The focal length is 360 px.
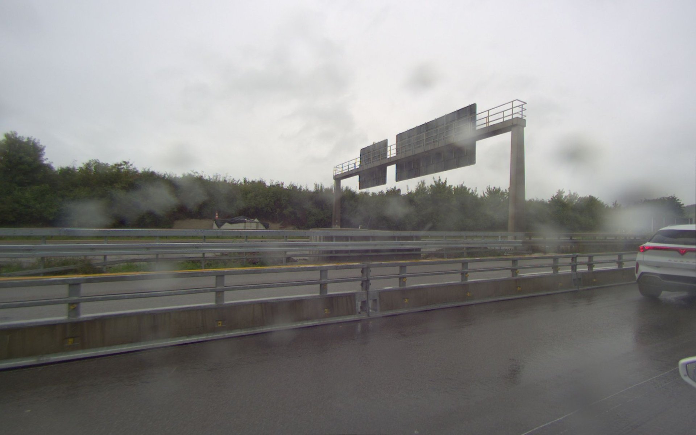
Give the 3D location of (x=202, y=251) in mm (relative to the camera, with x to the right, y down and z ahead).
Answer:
(-4780, 966, 11498)

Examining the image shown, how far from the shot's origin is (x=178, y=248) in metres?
10.9

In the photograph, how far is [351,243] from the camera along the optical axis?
45.5 feet

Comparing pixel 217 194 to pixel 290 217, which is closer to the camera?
pixel 217 194

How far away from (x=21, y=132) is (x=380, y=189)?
40.2 meters

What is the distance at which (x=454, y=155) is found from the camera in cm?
2667

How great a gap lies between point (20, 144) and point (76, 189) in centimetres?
535

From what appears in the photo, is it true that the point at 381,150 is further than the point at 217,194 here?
No

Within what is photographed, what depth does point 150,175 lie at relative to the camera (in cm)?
3556

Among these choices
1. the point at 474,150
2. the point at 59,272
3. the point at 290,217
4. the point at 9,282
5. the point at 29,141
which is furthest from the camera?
the point at 290,217

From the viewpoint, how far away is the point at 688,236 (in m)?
6.40

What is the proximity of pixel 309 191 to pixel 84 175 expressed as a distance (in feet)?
71.8

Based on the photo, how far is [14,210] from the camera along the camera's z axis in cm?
2763

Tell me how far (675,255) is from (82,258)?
13.7m

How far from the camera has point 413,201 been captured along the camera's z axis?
5215 centimetres

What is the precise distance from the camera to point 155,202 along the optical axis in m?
32.8

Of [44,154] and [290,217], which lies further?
[290,217]

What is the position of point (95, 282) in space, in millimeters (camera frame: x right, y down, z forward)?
(-6966, 1647, 9745)

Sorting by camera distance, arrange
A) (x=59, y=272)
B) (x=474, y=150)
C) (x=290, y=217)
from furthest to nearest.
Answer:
1. (x=290, y=217)
2. (x=474, y=150)
3. (x=59, y=272)

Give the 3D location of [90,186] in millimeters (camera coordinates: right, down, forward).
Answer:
(-23178, -2881, 31786)

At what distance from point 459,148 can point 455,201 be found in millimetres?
28191

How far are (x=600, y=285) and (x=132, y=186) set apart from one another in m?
37.0

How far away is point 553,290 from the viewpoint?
7.91 m
